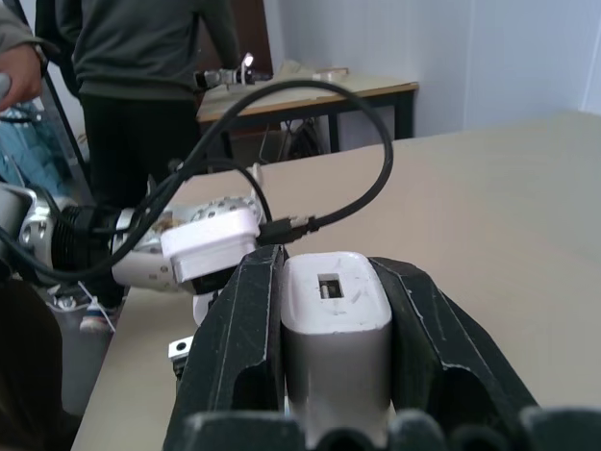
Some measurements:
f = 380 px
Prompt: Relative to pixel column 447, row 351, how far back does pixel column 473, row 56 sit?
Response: 897 mm

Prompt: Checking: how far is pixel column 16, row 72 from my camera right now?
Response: 787 mm

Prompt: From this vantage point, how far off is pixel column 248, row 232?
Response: 187 mm

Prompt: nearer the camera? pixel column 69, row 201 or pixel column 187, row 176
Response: Pixel column 187, row 176

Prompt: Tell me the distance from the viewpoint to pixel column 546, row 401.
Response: 219 mm

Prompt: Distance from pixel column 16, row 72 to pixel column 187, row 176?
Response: 850 mm

